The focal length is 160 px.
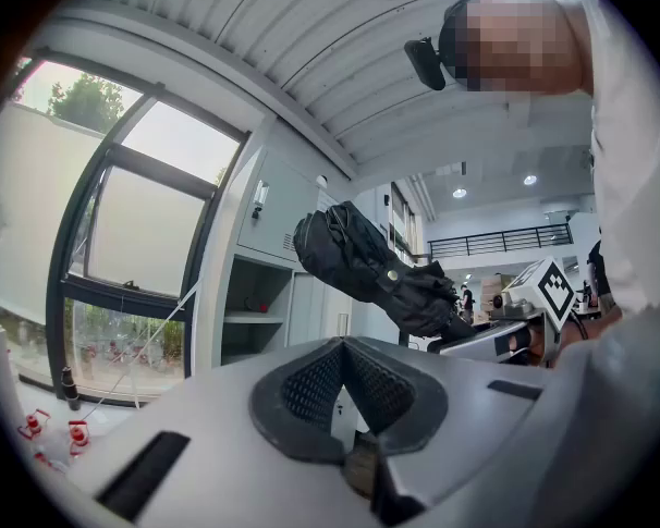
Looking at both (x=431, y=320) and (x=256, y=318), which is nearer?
(x=431, y=320)

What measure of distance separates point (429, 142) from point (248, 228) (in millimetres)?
1987

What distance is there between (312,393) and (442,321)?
155 millimetres

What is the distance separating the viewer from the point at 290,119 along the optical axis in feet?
3.987

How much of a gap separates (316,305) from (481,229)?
764.2 centimetres

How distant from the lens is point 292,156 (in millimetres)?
1336

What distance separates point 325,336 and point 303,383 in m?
0.573

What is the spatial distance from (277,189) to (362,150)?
5.575ft

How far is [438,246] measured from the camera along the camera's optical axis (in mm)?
6195

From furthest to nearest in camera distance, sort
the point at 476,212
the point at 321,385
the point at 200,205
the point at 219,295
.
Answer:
the point at 476,212
the point at 200,205
the point at 219,295
the point at 321,385

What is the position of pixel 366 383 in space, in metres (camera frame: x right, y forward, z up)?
(0.020, 0.079, -0.067)

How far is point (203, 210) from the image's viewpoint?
1031mm

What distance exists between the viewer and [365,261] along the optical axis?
0.184 m

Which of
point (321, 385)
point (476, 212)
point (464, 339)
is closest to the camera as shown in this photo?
point (321, 385)

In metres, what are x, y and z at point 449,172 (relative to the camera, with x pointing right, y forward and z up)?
(3.801, 4.112, 2.943)

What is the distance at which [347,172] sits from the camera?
1916 millimetres

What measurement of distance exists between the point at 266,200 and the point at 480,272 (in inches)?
300.41

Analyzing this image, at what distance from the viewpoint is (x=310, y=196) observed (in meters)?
0.804

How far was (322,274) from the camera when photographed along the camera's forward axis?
20.0 centimetres

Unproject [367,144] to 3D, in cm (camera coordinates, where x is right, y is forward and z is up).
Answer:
(43.9, 167.8, 144.2)

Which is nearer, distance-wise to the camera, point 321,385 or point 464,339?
point 321,385

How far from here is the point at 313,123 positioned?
1.355 m

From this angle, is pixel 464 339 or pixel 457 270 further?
pixel 457 270
